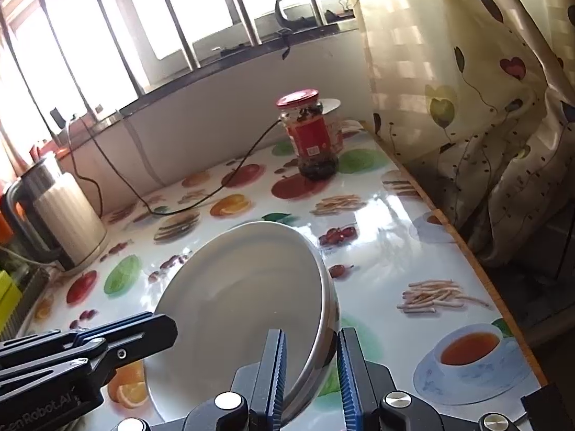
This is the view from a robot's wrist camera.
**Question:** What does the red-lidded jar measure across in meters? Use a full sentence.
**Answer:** The span of the red-lidded jar from edge to edge is 0.059 m.

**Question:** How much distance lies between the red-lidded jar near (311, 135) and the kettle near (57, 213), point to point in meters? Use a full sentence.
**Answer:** The distance of the red-lidded jar from the kettle is about 0.495 m.

